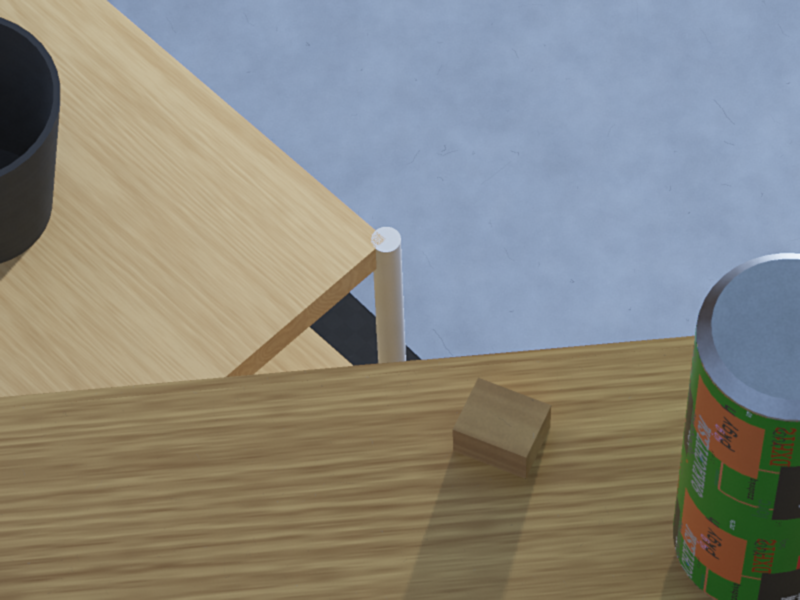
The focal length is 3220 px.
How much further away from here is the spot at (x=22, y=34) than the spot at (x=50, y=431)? About 33.5cm
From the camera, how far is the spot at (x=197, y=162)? About 143.2cm
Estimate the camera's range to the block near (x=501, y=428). About 101.0cm
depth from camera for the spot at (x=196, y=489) About 101.8cm
